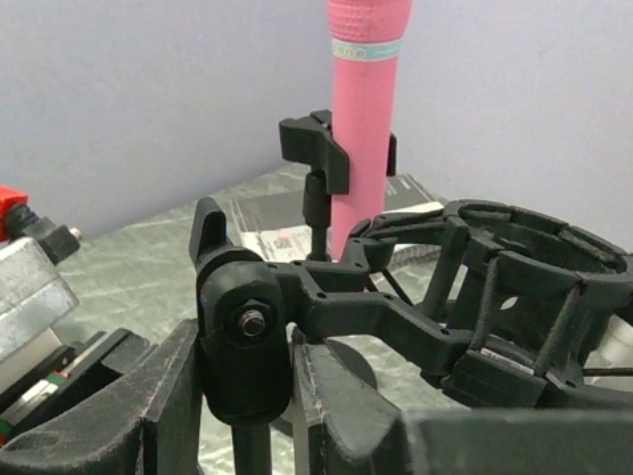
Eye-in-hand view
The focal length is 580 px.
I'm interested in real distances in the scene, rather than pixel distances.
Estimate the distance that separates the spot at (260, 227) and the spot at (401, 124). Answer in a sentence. Going straight from the spot at (260, 227) to the spot at (401, 124) covers 26 cm.
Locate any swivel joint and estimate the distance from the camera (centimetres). (242, 327), 13 cm
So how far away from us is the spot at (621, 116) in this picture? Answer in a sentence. The spot at (621, 116) appears at a camera distance of 58 cm.
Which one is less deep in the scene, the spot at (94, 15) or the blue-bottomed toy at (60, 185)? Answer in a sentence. No blue-bottomed toy in view, so I can't say.
